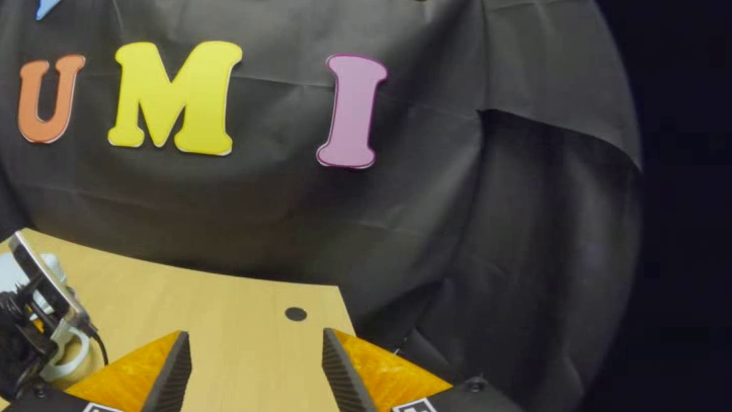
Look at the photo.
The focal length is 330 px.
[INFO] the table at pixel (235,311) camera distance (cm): 66.6
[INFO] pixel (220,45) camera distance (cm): 60.8
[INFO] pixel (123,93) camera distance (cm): 57.1
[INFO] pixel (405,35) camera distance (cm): 75.8
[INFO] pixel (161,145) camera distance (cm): 63.8
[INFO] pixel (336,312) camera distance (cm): 78.8
